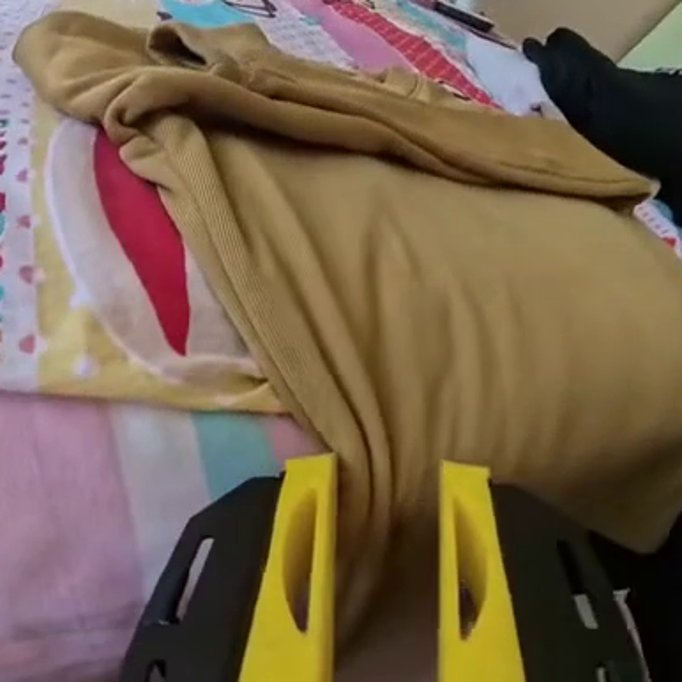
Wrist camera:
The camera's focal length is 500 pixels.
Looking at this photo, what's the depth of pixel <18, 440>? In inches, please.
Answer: ~5.9 in
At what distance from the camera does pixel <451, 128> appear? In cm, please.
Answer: ~44.9 cm
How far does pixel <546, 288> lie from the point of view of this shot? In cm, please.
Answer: ~32.5 cm
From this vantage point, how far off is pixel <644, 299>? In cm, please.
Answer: ~37.9 cm
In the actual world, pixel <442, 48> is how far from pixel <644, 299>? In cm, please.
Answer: ~78.5 cm
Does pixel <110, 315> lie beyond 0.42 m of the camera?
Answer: Nope
